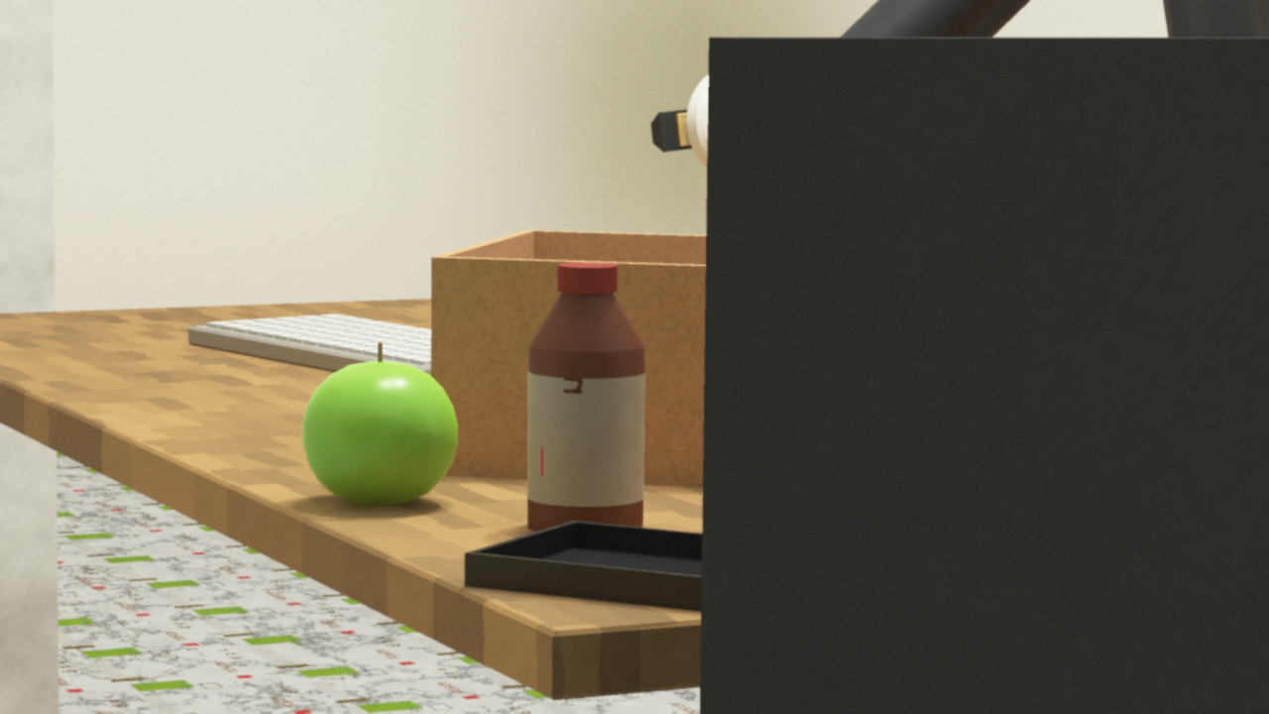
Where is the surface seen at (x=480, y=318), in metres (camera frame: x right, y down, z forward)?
(-0.084, -0.021, 1.862)

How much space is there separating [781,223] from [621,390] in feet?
1.399

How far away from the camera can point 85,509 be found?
548.4cm

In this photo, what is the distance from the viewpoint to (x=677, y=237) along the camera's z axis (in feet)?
6.662

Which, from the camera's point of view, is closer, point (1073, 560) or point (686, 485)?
point (1073, 560)

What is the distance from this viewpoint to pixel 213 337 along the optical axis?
8.057 ft

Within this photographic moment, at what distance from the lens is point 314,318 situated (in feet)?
8.249

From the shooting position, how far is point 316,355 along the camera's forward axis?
2.347 metres

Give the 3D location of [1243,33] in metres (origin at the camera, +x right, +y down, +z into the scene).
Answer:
(0.374, -0.199, 2.094)

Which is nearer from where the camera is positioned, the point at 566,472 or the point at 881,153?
the point at 881,153

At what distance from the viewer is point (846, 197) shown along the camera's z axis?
1.273 meters

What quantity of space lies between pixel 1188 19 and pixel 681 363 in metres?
0.463

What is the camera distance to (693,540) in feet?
5.263

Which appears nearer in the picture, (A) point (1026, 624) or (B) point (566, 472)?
(A) point (1026, 624)

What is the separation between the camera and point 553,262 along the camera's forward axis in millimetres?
1849

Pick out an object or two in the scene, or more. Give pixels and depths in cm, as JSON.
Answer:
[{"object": "bottle", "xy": [586, 406], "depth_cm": 167.4}]

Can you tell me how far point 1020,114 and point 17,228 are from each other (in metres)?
1.871

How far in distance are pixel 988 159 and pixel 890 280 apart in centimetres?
6.1
